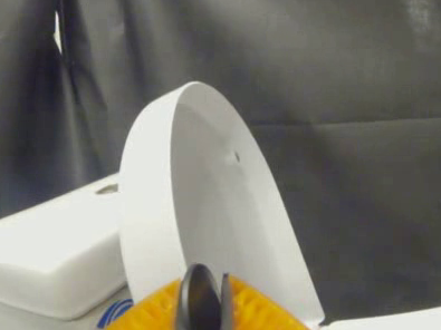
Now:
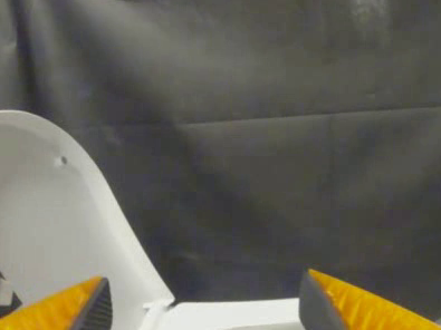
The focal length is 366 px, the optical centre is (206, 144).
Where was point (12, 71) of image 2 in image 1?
[121, 58]
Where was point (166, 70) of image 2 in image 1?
[304, 64]
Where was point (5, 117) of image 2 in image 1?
[192, 99]
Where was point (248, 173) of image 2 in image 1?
[388, 178]
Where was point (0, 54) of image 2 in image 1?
[106, 37]
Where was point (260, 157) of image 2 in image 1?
[401, 161]
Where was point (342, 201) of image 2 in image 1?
out of view
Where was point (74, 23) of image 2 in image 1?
[191, 10]
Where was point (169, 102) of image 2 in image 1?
[306, 99]
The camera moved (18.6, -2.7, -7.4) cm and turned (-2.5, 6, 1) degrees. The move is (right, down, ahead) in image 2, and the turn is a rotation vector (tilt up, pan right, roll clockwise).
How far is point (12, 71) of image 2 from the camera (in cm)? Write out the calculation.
In image 1: (121, 58)
Lens distortion: too large to triangulate
Depth ~ 68.5 cm
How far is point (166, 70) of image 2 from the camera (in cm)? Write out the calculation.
In image 1: (304, 64)
Lens distortion: too large to triangulate
Depth ~ 71.2 cm
